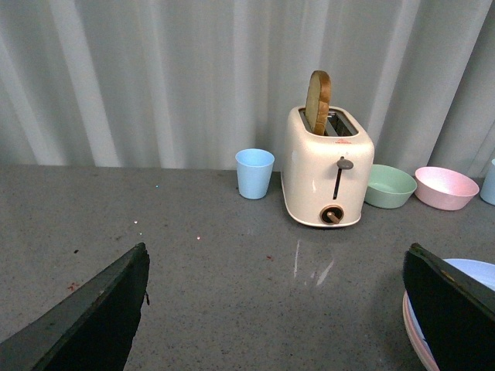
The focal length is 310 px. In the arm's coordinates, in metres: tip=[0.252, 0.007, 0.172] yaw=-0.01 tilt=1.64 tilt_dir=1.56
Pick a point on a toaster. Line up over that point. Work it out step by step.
Toaster: at (327, 166)
Where the gripper would land: below the picture
Gap right in the picture ≈ 0.122 m
Gap up in the picture ≈ 0.364 m
Picture right, in the arm's axes = (cos(yaw), sin(yaw)) = (cos(-0.01), sin(-0.01)) = (1.000, -0.010)
Picture up, in the arm's axes = (-sin(yaw), cos(yaw)) = (0.010, 1.000)
Move = gap right × picture right + gap up × picture up = 0.122 × (1.000, -0.010) + 0.364 × (0.010, 1.000) = (0.126, 0.363) m
Goal = tip + move = (0.252, 0.007) + (0.126, 0.363) = (0.378, 0.370) m
Length of the move = √(0.126² + 0.363²) = 0.384 m
Lined up before the move (within 0.02 m)? 0.384 ≥ 0.02, so no
